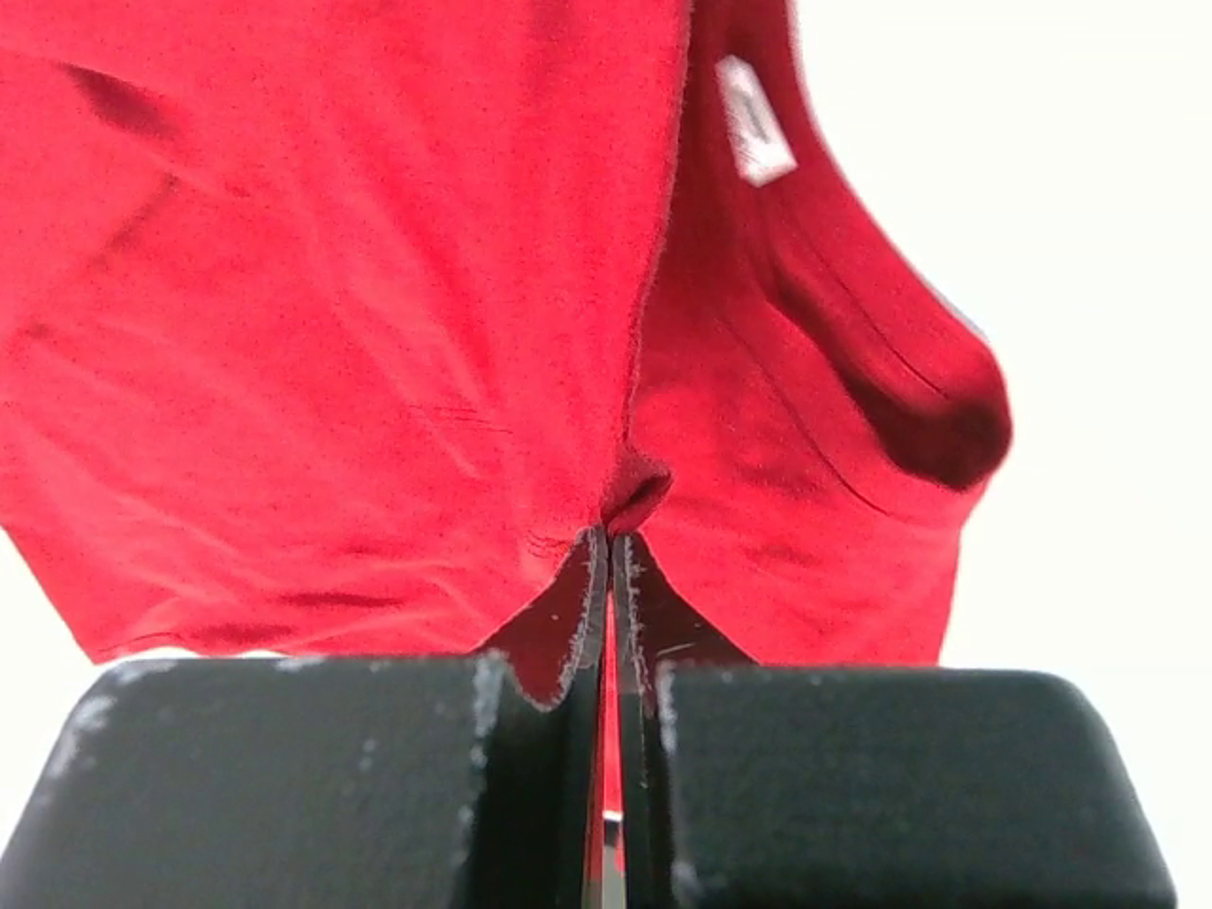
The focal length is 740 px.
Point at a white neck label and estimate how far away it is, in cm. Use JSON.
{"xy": [754, 120], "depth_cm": 17.7}
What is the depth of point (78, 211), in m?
0.294
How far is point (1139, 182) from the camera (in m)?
0.178
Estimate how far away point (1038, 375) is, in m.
0.213
